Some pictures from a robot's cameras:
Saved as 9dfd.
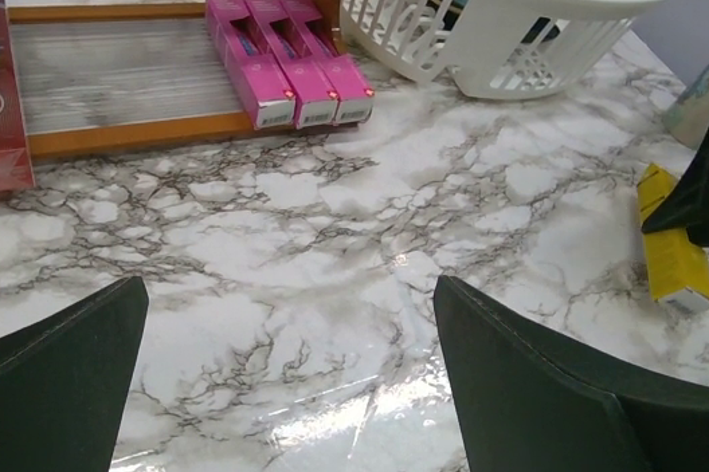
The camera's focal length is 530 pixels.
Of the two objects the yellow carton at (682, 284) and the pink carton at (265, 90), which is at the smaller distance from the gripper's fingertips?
pink carton
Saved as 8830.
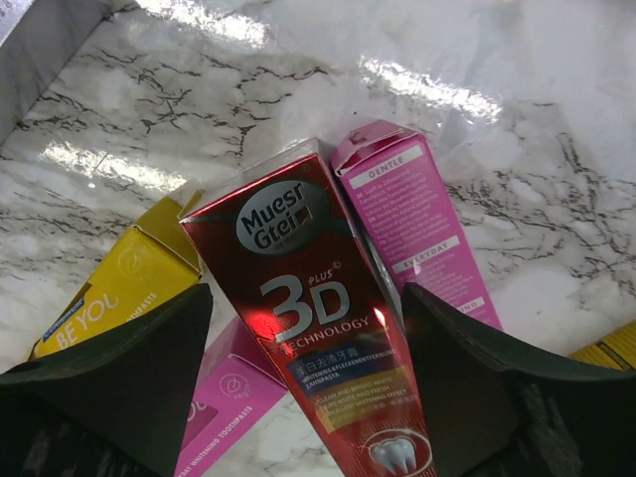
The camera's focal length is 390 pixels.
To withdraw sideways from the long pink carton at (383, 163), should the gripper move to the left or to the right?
left
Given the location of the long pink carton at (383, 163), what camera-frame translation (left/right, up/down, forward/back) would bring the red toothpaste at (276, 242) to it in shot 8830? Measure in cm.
3.7 to the right; 2.7 up; 0.4 back
